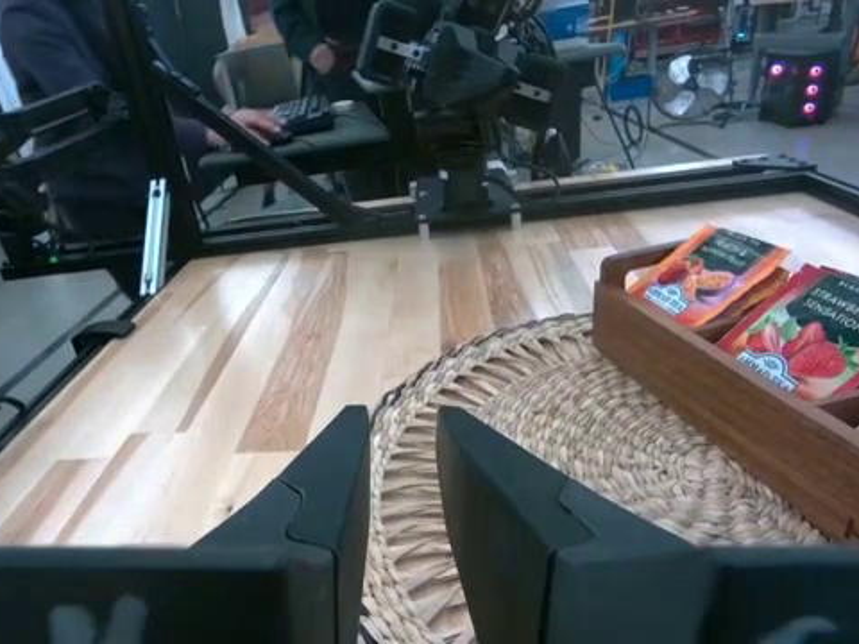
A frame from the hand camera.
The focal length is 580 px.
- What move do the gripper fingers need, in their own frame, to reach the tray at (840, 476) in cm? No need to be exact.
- right by 19 centimeters, down by 9 centimeters, forward by 10 centimeters
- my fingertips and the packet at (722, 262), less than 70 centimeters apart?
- yes
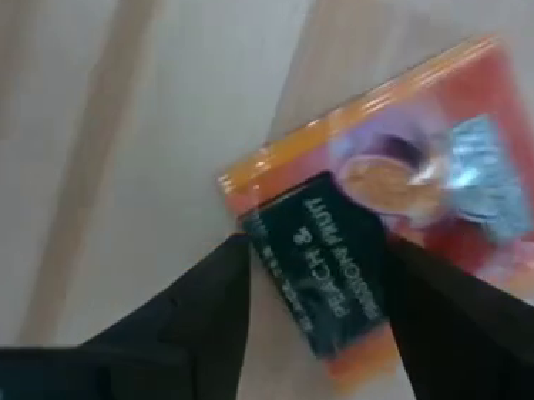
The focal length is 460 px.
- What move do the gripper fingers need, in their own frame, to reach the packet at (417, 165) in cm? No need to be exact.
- right by 3 centimeters, up by 2 centimeters, forward by 2 centimeters
